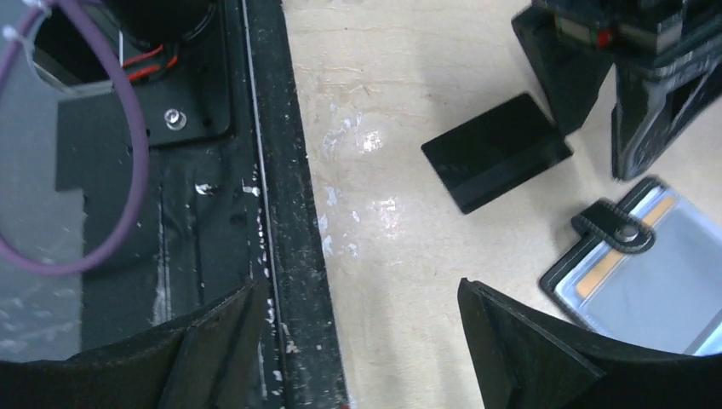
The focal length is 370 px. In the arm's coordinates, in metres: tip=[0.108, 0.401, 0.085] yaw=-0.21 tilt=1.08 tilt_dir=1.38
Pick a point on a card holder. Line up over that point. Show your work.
Card holder: at (633, 283)
Going straight down, the gripper lands at: (367, 287)
Error right in the picture: about 0.149 m
Error up in the picture: about 0.001 m
Picture right, in the arm's axes = (cos(yaw), sin(yaw)) = (cos(-0.21), sin(-0.21)) = (0.978, -0.208)
Picture up, in the arm's axes = (-sin(yaw), cos(yaw)) = (0.208, 0.978)
Move = error right * picture right + error up * picture up = 0.149 * (0.978, -0.208) + 0.001 * (0.208, 0.978) = (0.146, -0.030) m
New position = tip + move = (0.108, 0.401) + (0.146, -0.030) = (0.254, 0.371) m
Distance to move = sqrt(0.146^2 + (-0.030)^2) = 0.149 m
Already lined up (within 0.02 m)? 0.149 >= 0.02, so no
